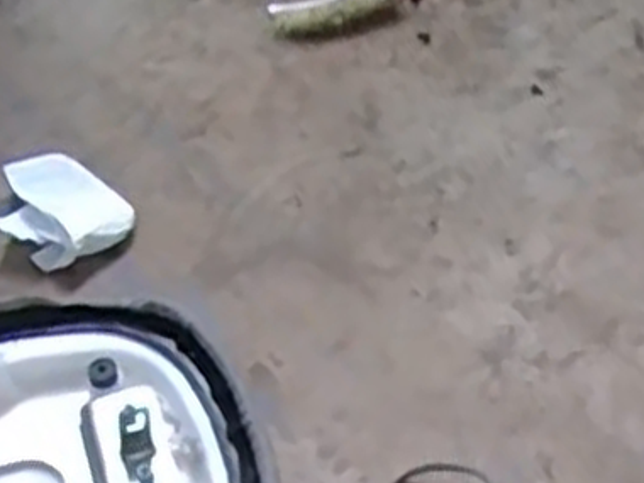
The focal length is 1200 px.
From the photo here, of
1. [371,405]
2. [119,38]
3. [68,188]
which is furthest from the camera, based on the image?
[119,38]

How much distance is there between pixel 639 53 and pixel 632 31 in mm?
28

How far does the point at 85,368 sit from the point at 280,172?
26.6cm

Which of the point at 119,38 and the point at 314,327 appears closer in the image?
the point at 314,327

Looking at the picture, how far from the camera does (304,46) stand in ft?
3.50

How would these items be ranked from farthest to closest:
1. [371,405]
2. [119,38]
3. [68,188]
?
1. [119,38]
2. [68,188]
3. [371,405]

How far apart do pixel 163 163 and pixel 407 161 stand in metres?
0.20

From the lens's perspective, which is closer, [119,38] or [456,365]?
[456,365]

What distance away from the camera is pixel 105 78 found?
3.303 feet

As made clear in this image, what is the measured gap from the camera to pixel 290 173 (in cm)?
97.2

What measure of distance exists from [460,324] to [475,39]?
12.44 inches

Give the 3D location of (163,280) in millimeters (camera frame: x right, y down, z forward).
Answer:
(-120, 29, 901)

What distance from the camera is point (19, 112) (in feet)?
3.25

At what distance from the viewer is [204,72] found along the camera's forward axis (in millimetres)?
1038

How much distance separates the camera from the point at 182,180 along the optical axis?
962 mm

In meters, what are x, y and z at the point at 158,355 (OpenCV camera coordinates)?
(-0.108, 0.075, 0.787)

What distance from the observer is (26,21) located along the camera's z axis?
1.07 m

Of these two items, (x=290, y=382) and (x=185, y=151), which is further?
(x=185, y=151)

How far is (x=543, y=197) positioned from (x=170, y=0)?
385 mm

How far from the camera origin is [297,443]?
81.9 centimetres

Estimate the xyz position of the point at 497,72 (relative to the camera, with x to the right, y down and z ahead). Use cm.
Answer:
(15.4, -14.9, 106.6)

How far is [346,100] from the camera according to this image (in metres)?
1.02

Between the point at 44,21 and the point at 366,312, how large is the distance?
0.41 meters
